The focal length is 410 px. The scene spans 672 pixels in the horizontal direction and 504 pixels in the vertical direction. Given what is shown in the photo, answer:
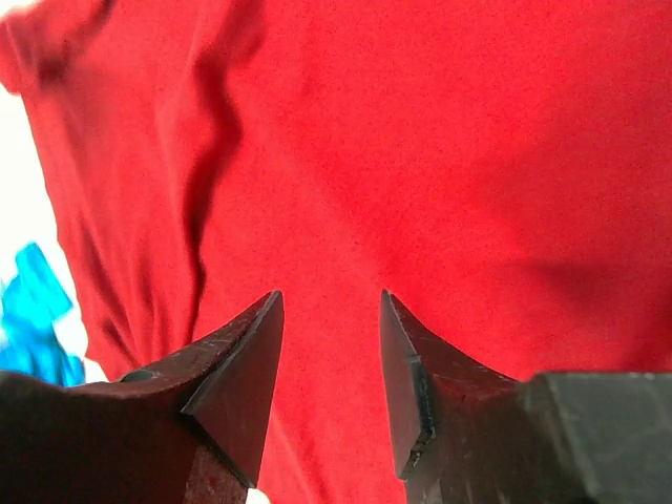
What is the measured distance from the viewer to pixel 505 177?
6.58 inches

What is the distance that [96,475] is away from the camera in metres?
0.05

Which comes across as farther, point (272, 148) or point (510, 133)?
point (272, 148)

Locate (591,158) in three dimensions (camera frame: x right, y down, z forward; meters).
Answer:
(0.089, -0.033, 0.147)

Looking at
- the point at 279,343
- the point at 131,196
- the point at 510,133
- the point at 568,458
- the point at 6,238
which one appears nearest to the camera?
the point at 568,458

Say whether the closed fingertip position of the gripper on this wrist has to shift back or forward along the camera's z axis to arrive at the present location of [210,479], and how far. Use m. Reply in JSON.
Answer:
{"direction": "back", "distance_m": 0.074}

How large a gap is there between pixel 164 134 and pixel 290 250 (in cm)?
10.6

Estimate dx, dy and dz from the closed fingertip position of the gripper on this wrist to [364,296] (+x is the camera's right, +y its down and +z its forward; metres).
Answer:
(0.016, 0.007, 0.079)

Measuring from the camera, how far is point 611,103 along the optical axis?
139 millimetres

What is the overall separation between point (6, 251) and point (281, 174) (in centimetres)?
57.7

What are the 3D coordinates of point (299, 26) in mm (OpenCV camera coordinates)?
(-22, -110, 202)

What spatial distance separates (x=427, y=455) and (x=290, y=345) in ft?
0.73

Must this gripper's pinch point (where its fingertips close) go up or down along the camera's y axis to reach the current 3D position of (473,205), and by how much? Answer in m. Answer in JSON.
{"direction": "up", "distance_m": 0.038}

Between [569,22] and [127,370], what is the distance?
479 mm

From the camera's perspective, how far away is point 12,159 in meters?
0.49

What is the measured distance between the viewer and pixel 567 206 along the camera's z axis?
0.16 m

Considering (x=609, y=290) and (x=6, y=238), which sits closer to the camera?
(x=609, y=290)

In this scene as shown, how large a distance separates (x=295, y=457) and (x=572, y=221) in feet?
0.81

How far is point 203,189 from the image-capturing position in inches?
10.52

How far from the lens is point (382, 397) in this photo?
0.798 feet

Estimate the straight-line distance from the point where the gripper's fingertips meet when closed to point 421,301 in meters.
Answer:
0.07

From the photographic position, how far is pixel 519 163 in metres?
0.16

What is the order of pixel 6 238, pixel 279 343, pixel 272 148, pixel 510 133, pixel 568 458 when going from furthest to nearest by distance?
pixel 6 238 > pixel 272 148 > pixel 510 133 > pixel 279 343 > pixel 568 458

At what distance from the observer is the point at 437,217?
190mm

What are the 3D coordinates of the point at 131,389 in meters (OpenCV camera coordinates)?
(-0.033, 0.021, 0.063)

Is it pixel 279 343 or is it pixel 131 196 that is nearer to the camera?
pixel 279 343

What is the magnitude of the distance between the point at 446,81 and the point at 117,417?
0.17 m
